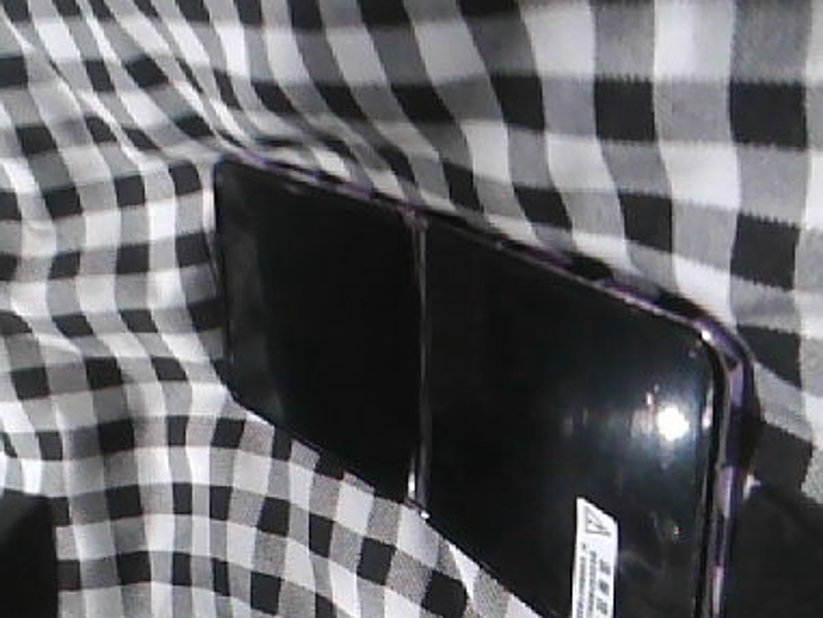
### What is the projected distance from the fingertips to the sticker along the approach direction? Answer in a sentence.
The forward distance from the fingertips along the gripper's axis to the sticker is 0.074 m.

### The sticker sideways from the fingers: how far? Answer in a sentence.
The side offset from the fingertips to the sticker works out to 0.039 m to the right.

